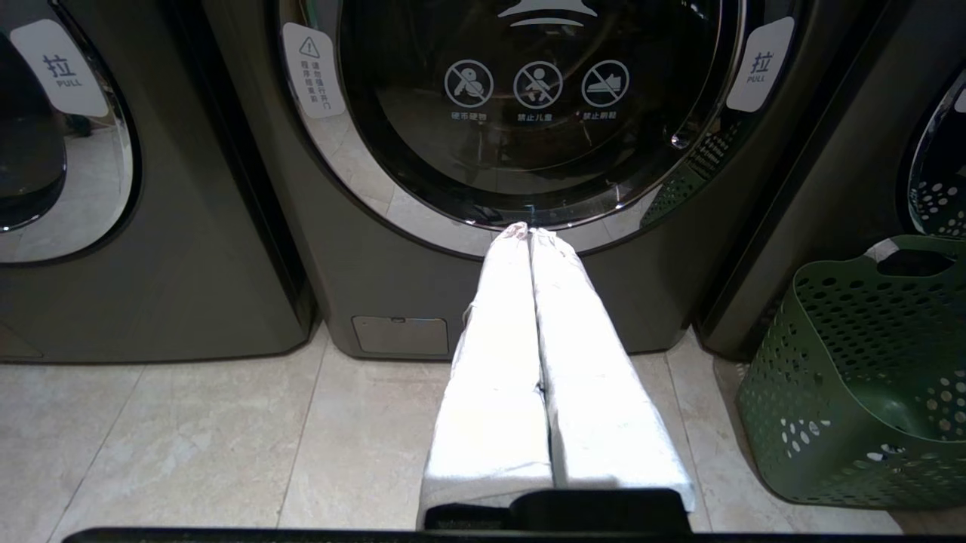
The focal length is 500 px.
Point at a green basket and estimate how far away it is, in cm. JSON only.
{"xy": [873, 364], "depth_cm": 84.7}
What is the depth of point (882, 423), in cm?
54.4
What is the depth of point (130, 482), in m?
0.793
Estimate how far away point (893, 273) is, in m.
0.701
